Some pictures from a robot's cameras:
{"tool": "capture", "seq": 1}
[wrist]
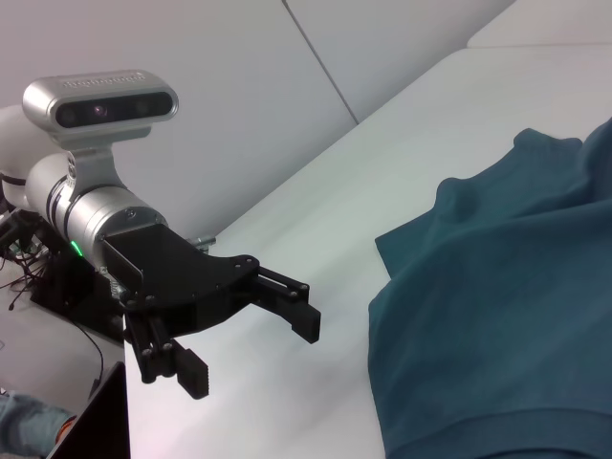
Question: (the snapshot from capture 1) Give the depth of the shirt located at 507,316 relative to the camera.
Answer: Around 361 mm.

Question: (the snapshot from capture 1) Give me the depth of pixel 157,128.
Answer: Around 751 mm.

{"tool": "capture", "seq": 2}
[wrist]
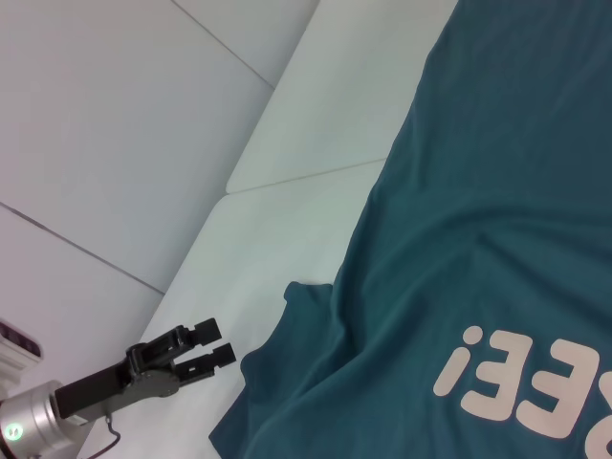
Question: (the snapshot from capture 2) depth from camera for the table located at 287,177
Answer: Around 723 mm.

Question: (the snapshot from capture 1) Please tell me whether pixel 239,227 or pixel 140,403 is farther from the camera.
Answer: Pixel 239,227.

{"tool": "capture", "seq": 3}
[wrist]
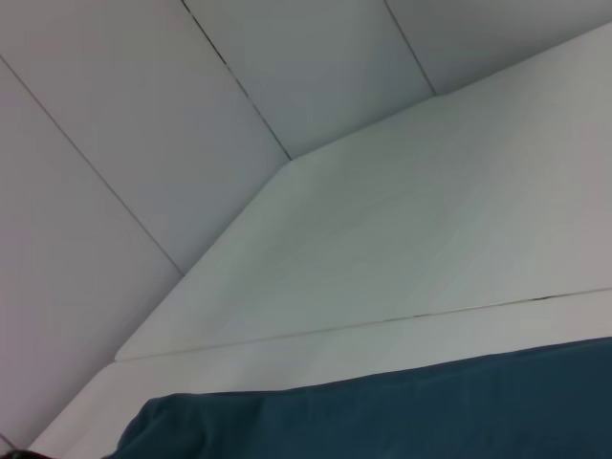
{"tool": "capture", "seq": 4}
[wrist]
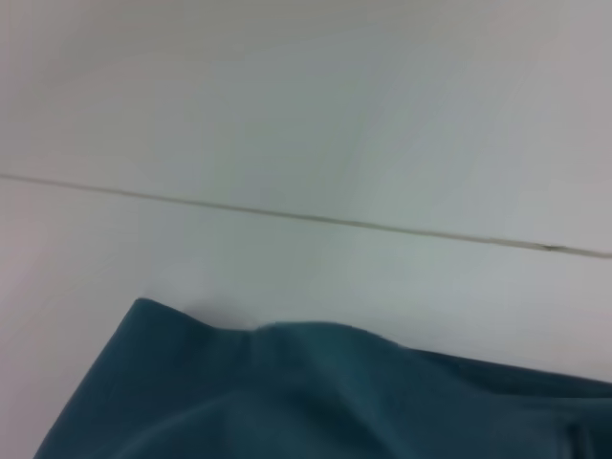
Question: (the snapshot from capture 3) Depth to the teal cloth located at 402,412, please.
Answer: Around 421 mm.

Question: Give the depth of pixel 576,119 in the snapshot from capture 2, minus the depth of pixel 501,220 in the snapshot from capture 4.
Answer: 74 mm.

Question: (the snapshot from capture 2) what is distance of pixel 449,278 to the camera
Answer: Around 412 mm.

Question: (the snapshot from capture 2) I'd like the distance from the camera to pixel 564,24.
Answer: Around 464 mm.

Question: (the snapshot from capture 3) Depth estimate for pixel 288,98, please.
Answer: Around 1183 mm.

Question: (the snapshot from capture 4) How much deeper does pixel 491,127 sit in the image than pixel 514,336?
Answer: Around 96 mm.

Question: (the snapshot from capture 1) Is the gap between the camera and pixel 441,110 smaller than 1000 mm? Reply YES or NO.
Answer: YES.

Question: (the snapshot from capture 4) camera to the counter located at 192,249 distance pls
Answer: Around 370 mm.

